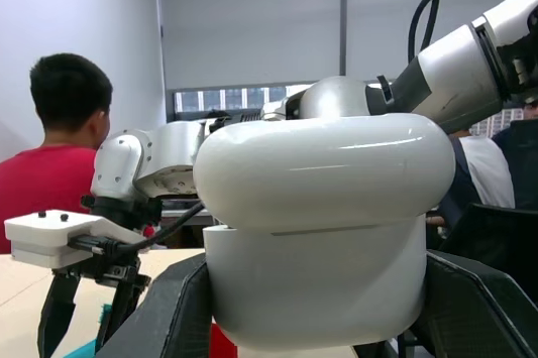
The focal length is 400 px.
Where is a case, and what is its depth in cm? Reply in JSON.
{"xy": [323, 227], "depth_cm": 8.1}
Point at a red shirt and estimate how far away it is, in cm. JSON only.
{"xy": [47, 162], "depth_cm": 90.3}
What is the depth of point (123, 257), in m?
0.275
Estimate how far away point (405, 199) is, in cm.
7.6
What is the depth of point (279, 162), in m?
0.073
